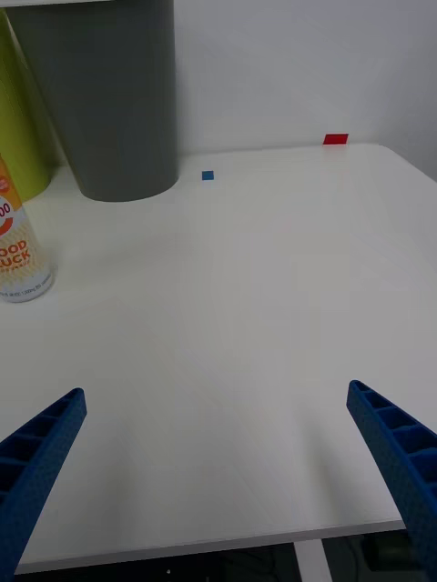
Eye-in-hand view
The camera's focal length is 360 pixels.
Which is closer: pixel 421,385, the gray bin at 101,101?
Pixel 421,385.
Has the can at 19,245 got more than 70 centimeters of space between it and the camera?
No.
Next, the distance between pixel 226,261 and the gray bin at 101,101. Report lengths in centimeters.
24.7 centimeters.
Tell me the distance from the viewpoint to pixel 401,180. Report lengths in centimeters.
53.9 centimeters.
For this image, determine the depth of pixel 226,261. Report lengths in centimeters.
39.2 centimeters.
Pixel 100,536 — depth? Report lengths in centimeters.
19.2 centimeters.
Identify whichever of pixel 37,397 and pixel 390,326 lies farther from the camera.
Pixel 390,326.
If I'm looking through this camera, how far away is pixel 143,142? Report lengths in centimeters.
47.3 centimeters.
